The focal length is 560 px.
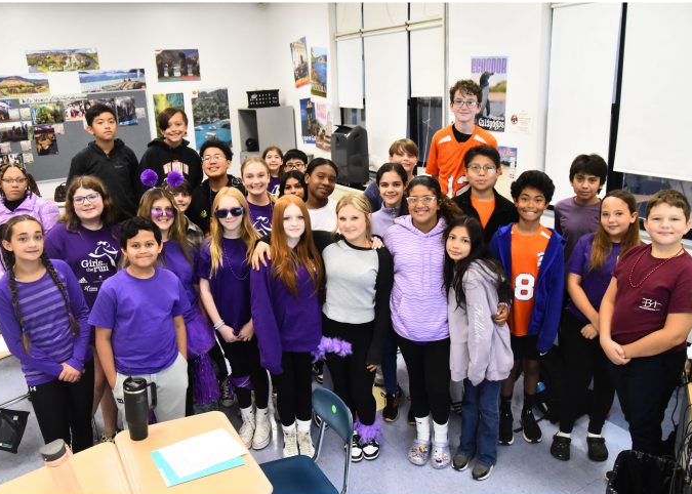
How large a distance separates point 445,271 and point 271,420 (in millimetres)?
1398

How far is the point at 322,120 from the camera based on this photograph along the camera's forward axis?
677cm

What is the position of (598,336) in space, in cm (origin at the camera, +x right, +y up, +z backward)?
(124, -44, -275)

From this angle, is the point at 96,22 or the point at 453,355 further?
the point at 96,22

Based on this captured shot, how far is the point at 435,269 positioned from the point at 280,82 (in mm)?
5485

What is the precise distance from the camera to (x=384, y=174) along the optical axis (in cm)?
298

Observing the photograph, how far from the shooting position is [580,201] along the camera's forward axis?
2.98m

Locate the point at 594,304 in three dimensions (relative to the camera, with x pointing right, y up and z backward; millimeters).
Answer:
(1212, -283, -2726)

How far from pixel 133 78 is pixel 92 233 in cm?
458

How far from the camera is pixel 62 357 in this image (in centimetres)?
252

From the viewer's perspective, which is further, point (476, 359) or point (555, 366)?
point (555, 366)

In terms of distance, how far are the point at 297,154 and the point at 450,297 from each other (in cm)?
171

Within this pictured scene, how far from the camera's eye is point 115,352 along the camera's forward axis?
8.18 ft

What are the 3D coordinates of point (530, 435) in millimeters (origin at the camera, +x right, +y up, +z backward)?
(1006, -1026, -3038)

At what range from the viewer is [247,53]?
24.1 feet

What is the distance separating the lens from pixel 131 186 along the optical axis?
3571 mm

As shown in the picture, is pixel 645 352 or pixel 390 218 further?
pixel 390 218

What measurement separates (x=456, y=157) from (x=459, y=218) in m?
0.97

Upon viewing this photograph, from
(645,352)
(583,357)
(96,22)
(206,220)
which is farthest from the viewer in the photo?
(96,22)

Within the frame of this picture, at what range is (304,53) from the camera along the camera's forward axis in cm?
679

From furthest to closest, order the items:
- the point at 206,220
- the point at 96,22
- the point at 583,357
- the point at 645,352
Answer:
the point at 96,22, the point at 206,220, the point at 583,357, the point at 645,352

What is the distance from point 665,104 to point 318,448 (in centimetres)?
286

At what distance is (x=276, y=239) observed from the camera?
2.63 m
